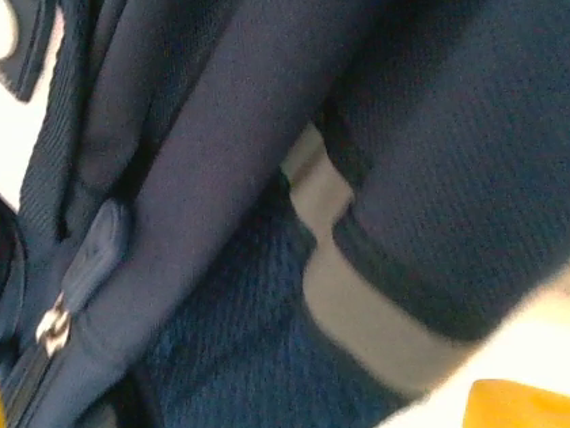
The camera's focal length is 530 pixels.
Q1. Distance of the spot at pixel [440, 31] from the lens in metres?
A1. 0.074

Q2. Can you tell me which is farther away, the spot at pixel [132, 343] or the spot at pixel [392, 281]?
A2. spot at pixel [132, 343]

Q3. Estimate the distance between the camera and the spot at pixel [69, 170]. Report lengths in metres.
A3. 0.111

